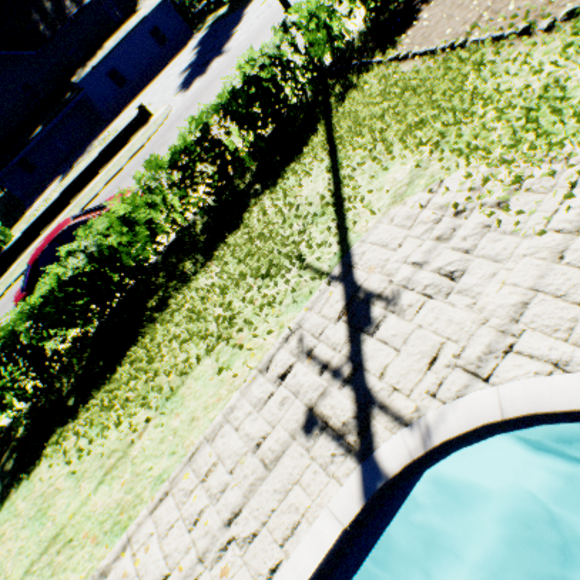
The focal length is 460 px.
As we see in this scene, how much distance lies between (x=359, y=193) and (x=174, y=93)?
2206cm

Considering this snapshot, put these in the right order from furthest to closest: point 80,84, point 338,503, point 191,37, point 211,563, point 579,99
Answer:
point 191,37 > point 80,84 > point 579,99 > point 211,563 > point 338,503

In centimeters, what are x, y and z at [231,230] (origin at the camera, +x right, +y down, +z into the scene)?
(-125, -132, 985)

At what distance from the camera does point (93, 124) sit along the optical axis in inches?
1618

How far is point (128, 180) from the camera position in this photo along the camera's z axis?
19.2 meters

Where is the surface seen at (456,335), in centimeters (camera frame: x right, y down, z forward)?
(177, 47, 479)

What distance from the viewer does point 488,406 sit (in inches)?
162

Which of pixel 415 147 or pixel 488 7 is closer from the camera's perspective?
pixel 415 147

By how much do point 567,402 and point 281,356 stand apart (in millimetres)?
3564

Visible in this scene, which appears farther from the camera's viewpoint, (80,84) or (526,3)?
(80,84)

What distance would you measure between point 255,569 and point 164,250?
8.17 meters

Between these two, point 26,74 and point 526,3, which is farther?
point 26,74

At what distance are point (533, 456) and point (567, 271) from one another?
6.19ft

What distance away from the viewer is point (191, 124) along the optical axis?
10.1m

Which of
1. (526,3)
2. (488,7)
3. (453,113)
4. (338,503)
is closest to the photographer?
(338,503)

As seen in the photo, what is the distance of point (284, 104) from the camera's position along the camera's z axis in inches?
429

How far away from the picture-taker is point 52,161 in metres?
40.3

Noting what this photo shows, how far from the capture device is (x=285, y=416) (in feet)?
18.5

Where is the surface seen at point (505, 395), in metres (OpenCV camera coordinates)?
(1.93, 0.93, 4.07)

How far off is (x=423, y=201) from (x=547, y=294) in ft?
8.11

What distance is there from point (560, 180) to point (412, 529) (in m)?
4.23

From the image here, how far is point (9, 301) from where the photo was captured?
19131mm

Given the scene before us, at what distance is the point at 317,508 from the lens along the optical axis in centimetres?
466
